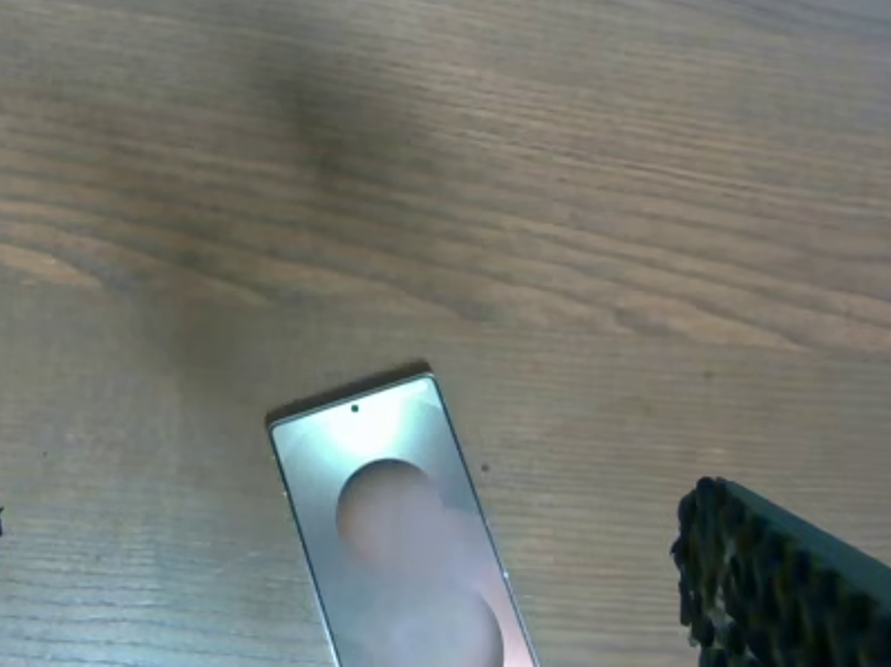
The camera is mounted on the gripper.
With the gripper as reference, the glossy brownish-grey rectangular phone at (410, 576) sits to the right.
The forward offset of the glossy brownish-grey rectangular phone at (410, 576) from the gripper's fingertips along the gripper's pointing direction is 0.14 meters.
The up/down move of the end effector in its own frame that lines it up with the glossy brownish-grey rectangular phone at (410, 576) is 0.17 meters down.
